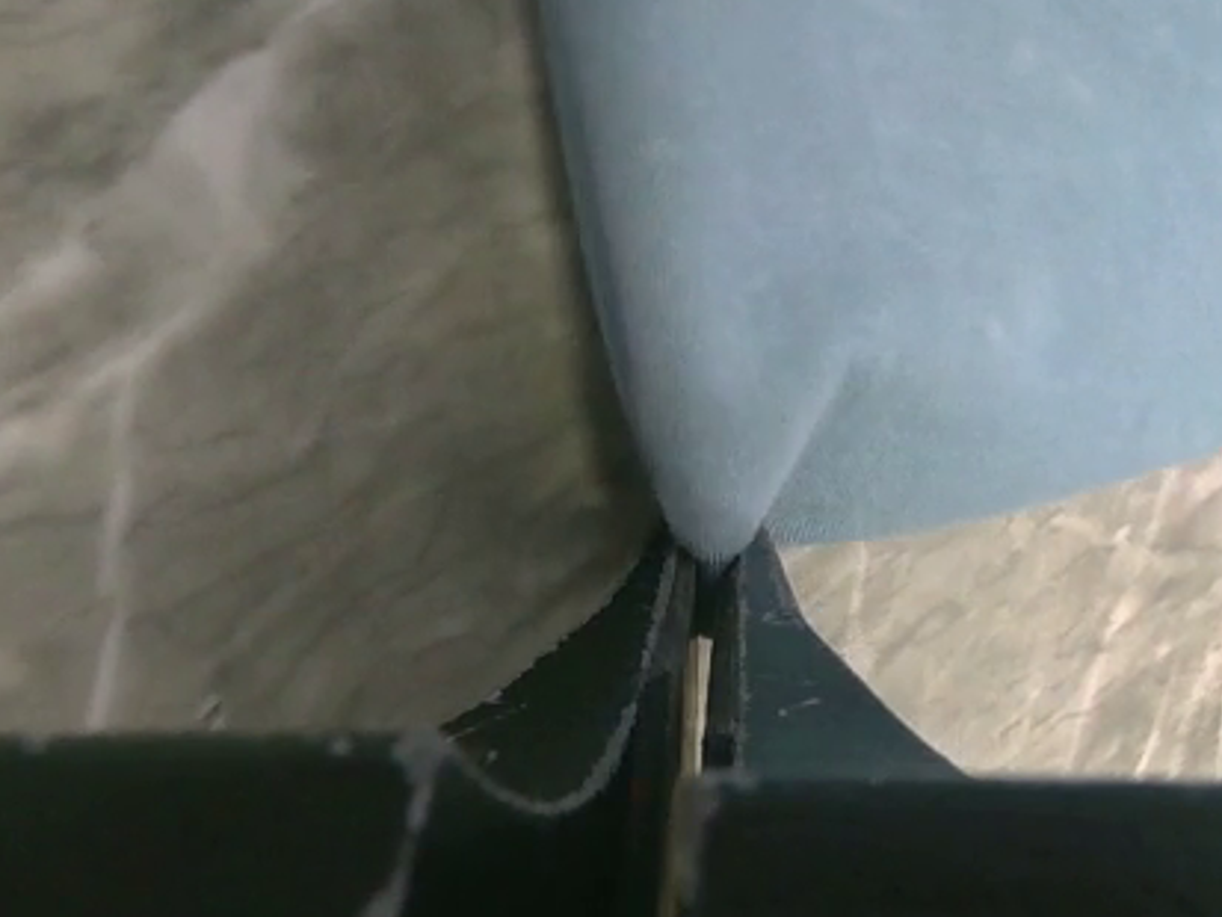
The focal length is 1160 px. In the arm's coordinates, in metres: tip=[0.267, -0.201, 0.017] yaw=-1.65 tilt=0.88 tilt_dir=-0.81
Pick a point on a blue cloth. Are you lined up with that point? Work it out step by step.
Blue cloth: pixel (1054, 66)
Going straight down, the gripper lands at: (683, 526)
Gap right in the image ≈ 0.062 m
Gap up in the image ≈ 0.060 m
Image right, in the arm's axes = (cos(yaw), sin(yaw)) = (cos(-1.65), sin(-1.65)) = (-0.079, -0.997)
Image up, in the arm's axes = (-sin(yaw), cos(yaw)) = (0.997, -0.079)
Move = gap right × image right + gap up × image up = 0.062 × (-0.079, -0.997) + 0.060 × (0.997, -0.079) = (0.055, -0.067) m
Target = tip + move = (0.267, -0.201) + (0.055, -0.067) = (0.322, -0.268) m
Length of the move = √(0.055² + (-0.067)²) = 0.087 m
Lined up (within 0.02 m)? 0.087 ≥ 0.02, so no
